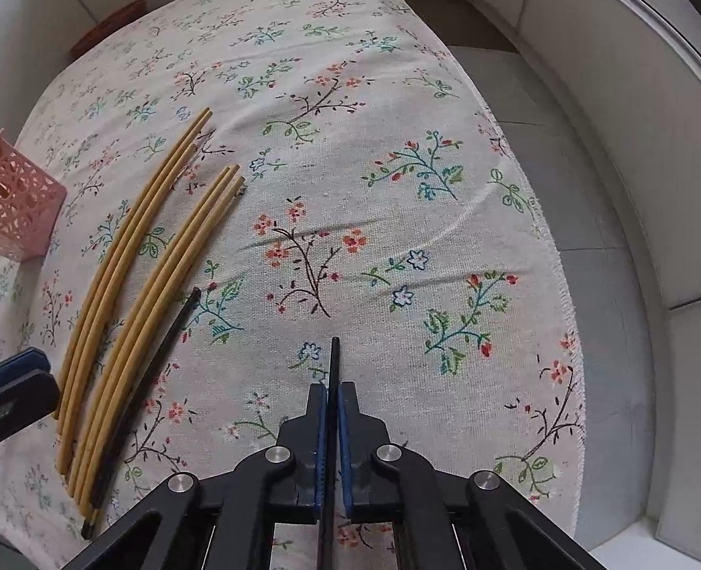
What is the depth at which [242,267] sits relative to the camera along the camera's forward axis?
142mm

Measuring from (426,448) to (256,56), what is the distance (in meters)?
0.288

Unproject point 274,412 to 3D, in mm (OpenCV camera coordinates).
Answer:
(-32, 54, 122)

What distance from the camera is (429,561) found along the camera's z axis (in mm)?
41

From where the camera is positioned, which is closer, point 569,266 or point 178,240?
point 178,240

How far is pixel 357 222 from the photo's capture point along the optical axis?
0.474ft

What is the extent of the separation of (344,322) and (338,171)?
77 millimetres

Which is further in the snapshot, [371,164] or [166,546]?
[371,164]

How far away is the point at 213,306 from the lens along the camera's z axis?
13.9cm

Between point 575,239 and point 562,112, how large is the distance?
1.191ft

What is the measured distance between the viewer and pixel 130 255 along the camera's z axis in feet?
0.484

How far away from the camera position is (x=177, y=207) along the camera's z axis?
15.9 centimetres

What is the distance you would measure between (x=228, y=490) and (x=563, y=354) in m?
0.142

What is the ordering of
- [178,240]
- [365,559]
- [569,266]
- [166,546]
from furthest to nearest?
[569,266] > [178,240] > [365,559] > [166,546]

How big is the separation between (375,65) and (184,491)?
0.241m

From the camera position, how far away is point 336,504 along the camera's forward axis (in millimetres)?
108

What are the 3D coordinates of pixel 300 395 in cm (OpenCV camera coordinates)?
(-2.1, 4.6, 12.4)

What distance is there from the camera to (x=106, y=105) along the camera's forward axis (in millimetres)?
214

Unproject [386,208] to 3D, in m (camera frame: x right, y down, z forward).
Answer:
(0.017, -0.036, 0.145)

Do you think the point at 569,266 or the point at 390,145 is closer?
the point at 390,145

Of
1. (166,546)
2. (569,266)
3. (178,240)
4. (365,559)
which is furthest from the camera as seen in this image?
(569,266)

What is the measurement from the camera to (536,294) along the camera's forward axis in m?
0.127
